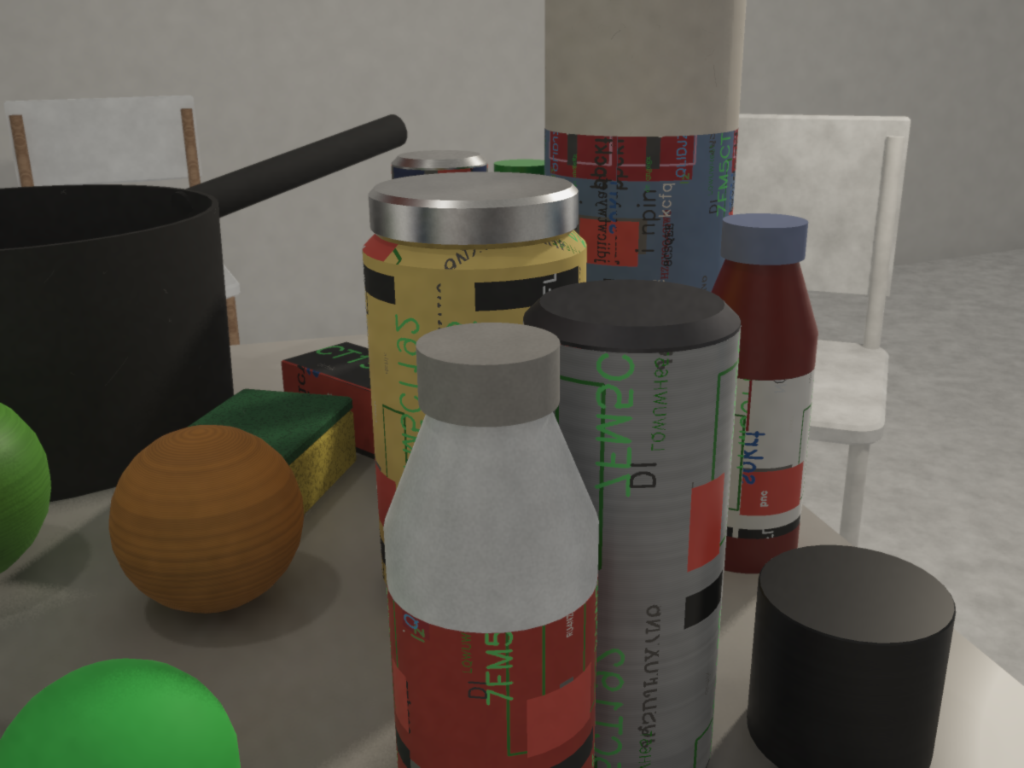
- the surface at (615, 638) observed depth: 24.4cm
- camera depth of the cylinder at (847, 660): 25.5cm
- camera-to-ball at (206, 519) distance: 32.3cm
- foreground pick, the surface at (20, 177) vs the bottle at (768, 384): the bottle at (768, 384)
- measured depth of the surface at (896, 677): 25.6cm
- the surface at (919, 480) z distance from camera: 228.6cm
